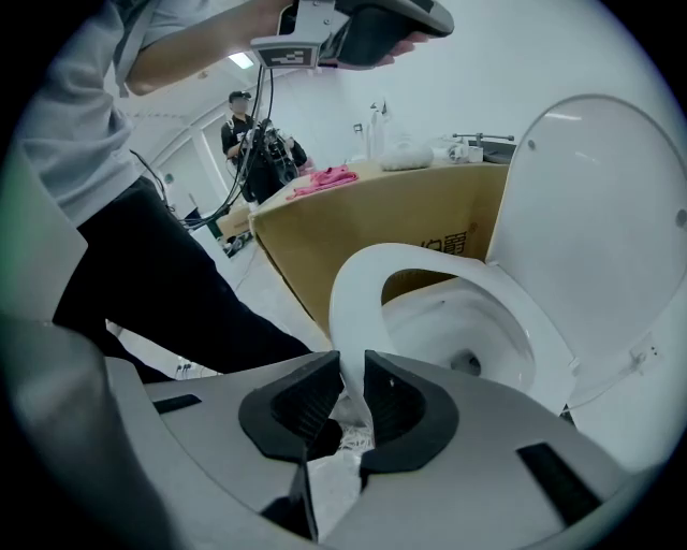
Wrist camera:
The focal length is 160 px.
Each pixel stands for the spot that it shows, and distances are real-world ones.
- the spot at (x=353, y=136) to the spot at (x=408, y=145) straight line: 2.8 m.
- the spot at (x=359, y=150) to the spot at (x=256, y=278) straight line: 2.7 m.
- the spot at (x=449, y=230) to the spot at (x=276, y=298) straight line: 1.3 m.
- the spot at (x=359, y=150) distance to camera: 2.5 m.
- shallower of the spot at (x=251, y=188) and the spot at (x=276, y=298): The spot at (x=276, y=298).
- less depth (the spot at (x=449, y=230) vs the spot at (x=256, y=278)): The spot at (x=449, y=230).
